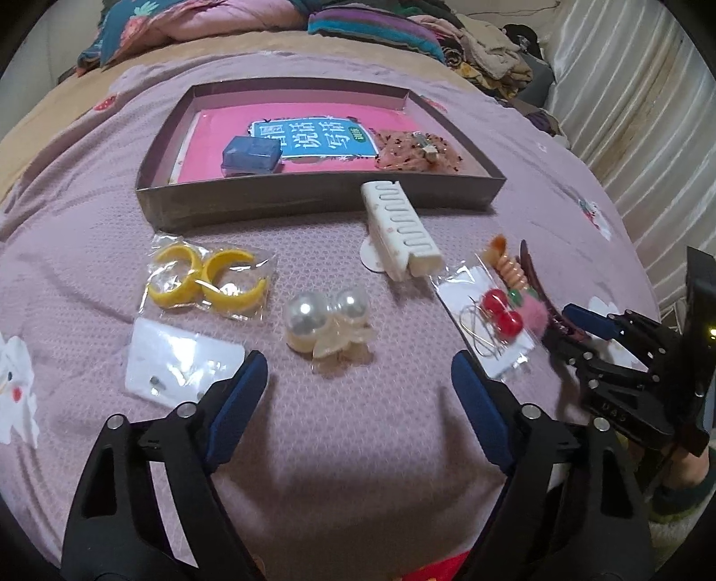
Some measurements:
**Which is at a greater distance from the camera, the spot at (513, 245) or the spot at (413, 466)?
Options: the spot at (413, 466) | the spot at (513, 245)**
the spot at (513, 245)

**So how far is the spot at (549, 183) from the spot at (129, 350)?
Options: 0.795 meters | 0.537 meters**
0.537 meters

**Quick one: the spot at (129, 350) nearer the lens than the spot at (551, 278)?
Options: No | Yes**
Yes

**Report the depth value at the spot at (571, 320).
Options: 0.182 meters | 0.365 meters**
0.182 meters

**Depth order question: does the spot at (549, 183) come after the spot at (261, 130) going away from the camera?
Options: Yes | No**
Yes

